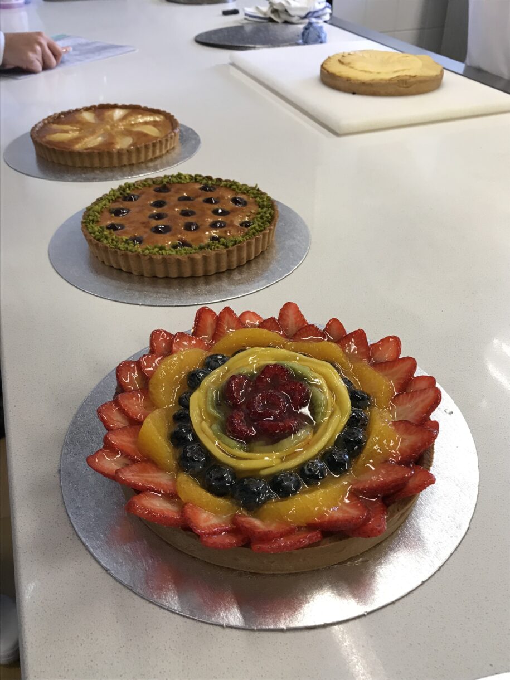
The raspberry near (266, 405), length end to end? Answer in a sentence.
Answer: Tip to tip, the raspberry near (266, 405) measures about 3.0 centimeters.
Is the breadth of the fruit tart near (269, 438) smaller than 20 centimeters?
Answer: no
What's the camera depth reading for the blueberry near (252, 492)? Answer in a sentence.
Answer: The range from the camera to the blueberry near (252, 492) is 65.4 centimeters.
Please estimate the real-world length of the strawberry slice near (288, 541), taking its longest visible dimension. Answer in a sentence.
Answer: At its longest, the strawberry slice near (288, 541) measures roughly 4.7 centimeters.
